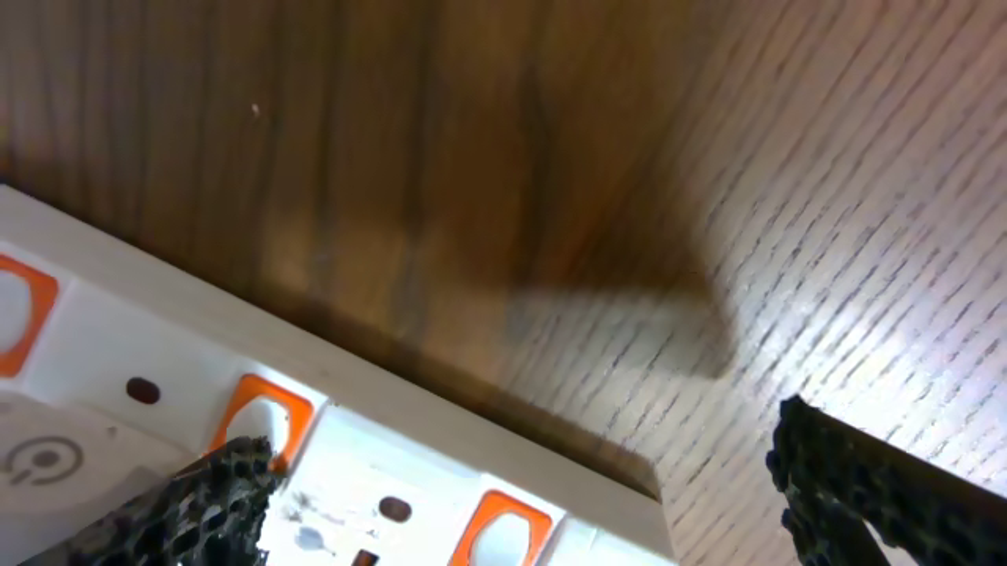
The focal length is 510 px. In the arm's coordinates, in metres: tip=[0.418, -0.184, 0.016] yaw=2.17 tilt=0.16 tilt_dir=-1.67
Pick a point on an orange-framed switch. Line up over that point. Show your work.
Orange-framed switch: at (43, 285)
Spot straight below the gripper: (511, 398)
Gap right in the picture ≈ -0.089 m
Gap up in the picture ≈ 0.032 m
Picture right, in the arm's axes = (cos(yaw), sin(yaw)) = (cos(2.17), sin(2.17)) = (-0.564, 0.826)
Picture up, in the arm's axes = (-sin(yaw), cos(yaw)) = (-0.826, -0.564)
Move = gap right · picture right + gap up · picture up = -0.089 · (-0.564, 0.826) + 0.032 · (-0.826, -0.564) = (0.024, -0.092) m
Target = tip + move = (0.418, -0.184) + (0.024, -0.092) = (0.442, -0.276) m
Length of the move = √(0.024² + (-0.092)²) = 0.095 m
Already lined up (within 0.02 m)? 0.095 ≥ 0.02, so no
